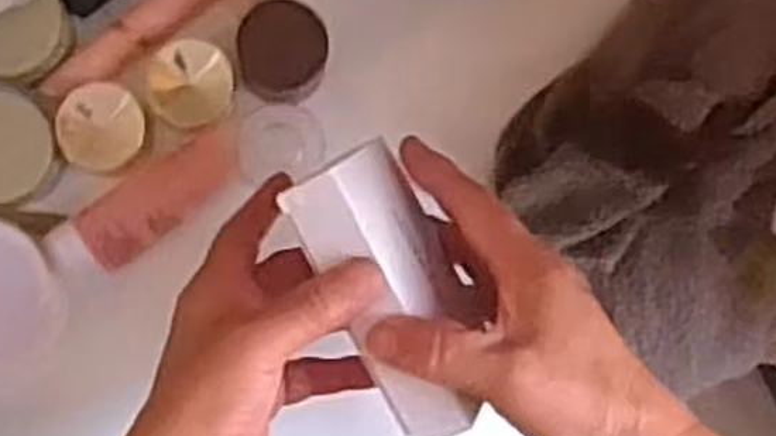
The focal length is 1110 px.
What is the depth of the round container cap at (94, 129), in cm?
48.9
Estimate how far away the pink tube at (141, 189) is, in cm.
50.8
